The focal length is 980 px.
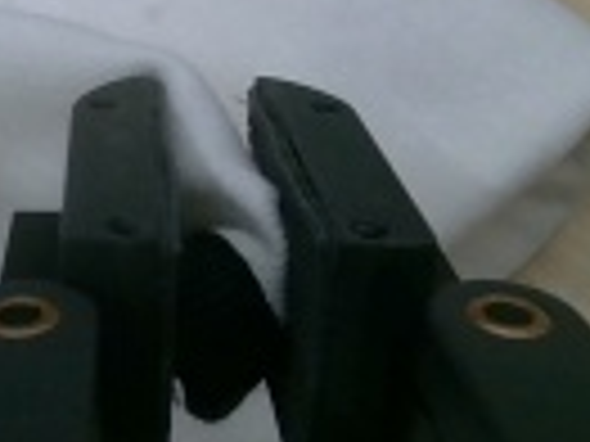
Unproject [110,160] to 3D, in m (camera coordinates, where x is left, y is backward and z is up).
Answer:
(0.016, -0.084, 0.005)

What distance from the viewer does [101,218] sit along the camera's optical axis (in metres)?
0.07

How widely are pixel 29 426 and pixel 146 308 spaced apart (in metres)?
0.02

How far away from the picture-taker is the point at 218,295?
8.9 cm

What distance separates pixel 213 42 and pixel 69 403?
0.215 ft

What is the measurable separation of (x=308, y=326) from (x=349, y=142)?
0.062 feet

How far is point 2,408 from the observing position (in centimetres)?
6.0

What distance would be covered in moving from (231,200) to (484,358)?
0.03 meters

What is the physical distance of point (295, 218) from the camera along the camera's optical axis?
0.279 feet

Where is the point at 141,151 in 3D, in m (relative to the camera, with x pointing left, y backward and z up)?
(0.014, -0.086, 0.006)

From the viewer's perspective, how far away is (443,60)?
0.382ft

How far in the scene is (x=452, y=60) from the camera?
0.12 metres

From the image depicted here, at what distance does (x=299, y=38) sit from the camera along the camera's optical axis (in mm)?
118

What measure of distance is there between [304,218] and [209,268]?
0.01 metres

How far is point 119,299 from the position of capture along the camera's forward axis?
0.07m

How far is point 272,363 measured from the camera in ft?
0.30

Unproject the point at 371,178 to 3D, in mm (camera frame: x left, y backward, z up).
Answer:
(-6, -85, 4)
